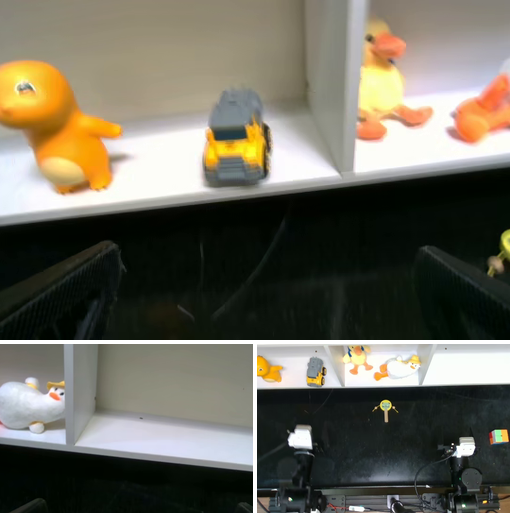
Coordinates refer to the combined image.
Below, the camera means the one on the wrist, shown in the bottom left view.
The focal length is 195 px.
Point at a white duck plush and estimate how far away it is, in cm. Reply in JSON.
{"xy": [26, 403], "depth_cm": 29.5}
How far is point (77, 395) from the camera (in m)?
0.288
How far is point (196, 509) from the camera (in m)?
0.335
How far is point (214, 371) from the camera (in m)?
0.434
